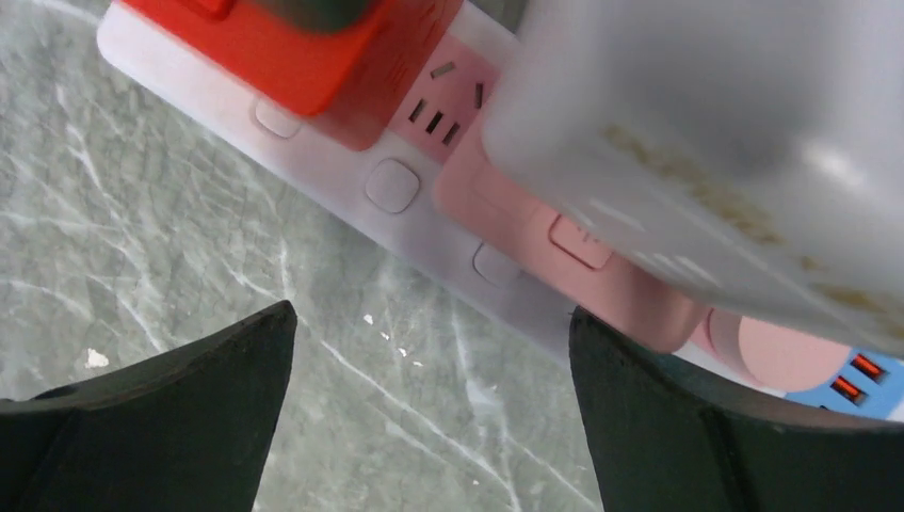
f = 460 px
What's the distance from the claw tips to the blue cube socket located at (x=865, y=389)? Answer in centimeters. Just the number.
15.1

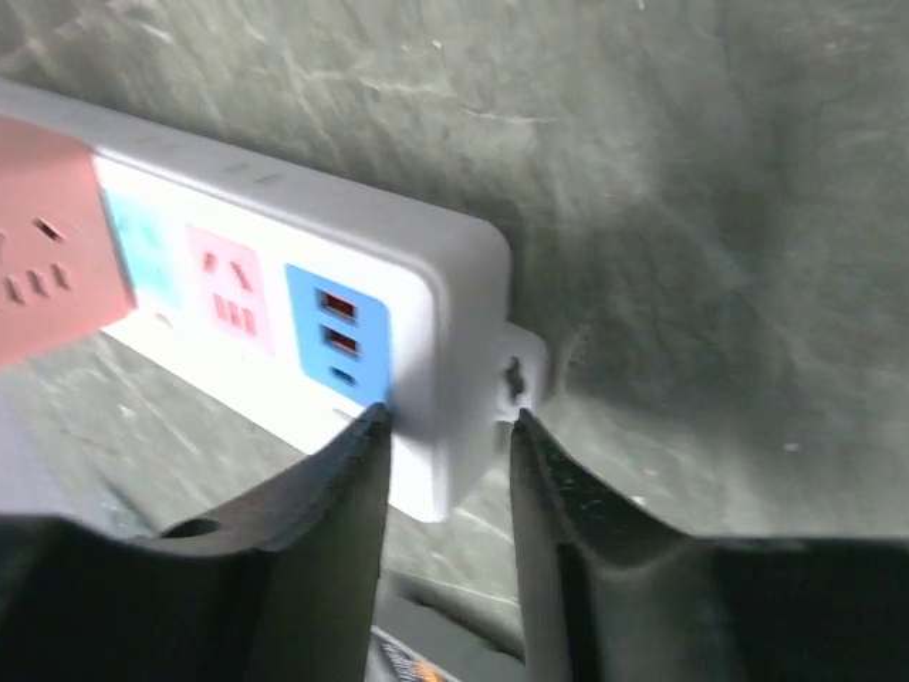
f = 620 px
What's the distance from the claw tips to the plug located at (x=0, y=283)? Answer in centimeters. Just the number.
13.2

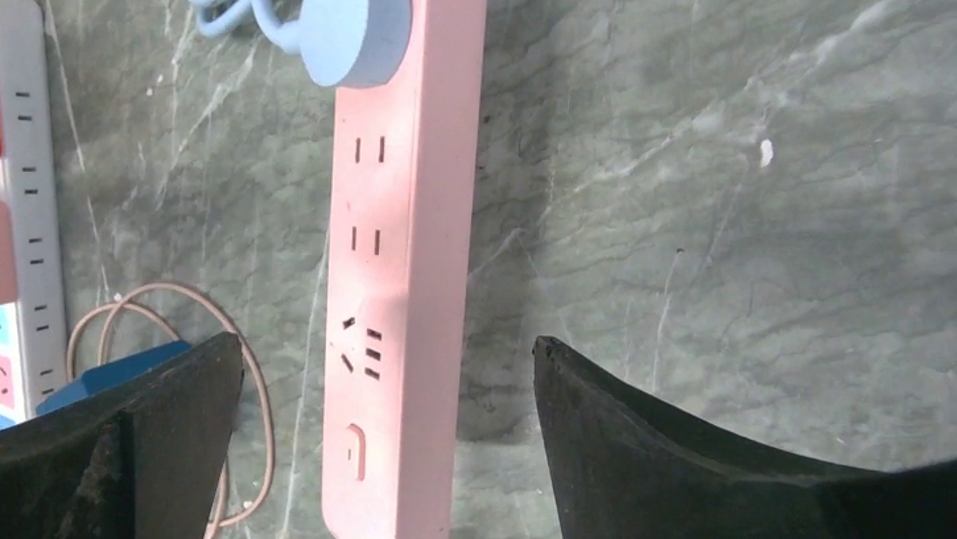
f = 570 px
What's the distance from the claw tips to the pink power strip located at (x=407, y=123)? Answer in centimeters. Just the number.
6.3

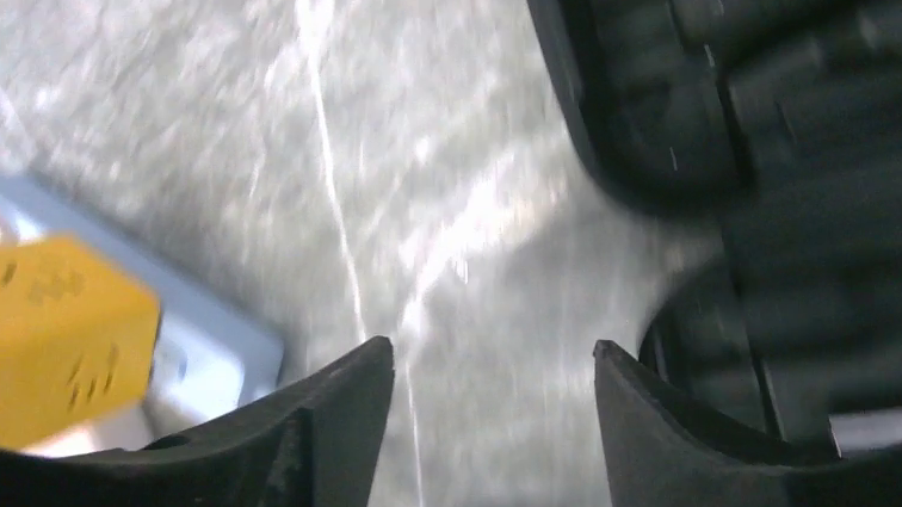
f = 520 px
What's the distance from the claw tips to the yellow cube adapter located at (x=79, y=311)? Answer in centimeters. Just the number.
15.8

